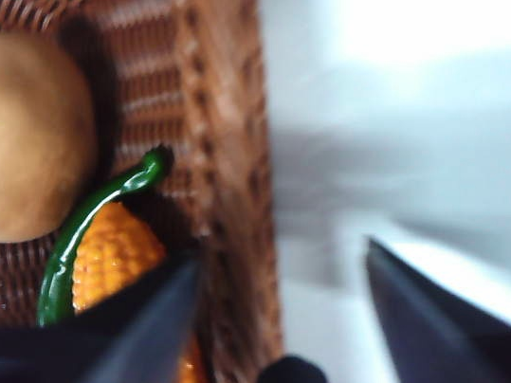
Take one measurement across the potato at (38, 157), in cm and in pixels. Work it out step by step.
Physical size ≈ 8.6 cm
Edges: (38, 35), (38, 238)
Size in the image = 238 - 35 = 203 px
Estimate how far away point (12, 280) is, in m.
0.224
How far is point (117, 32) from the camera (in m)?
0.193
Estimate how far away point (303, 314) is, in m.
0.179
